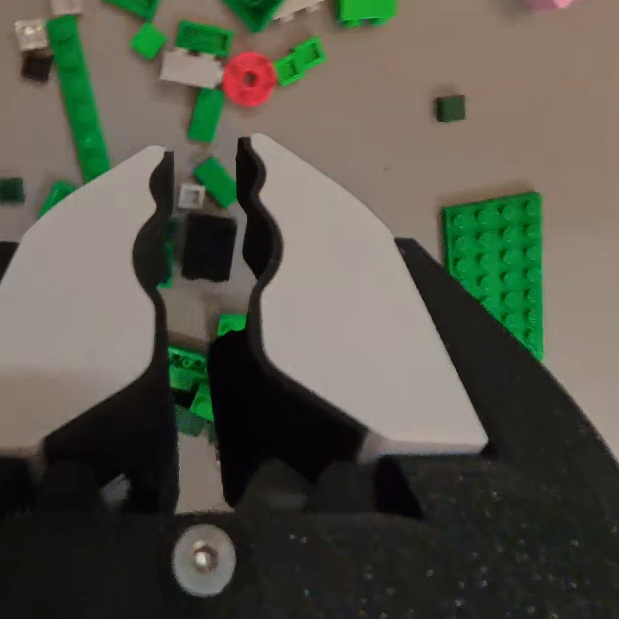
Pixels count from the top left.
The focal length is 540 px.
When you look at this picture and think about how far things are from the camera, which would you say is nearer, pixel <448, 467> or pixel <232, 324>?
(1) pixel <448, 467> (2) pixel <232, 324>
1

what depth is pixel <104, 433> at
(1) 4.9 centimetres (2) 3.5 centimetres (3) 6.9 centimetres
3

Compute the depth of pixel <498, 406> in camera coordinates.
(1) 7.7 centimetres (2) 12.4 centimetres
1

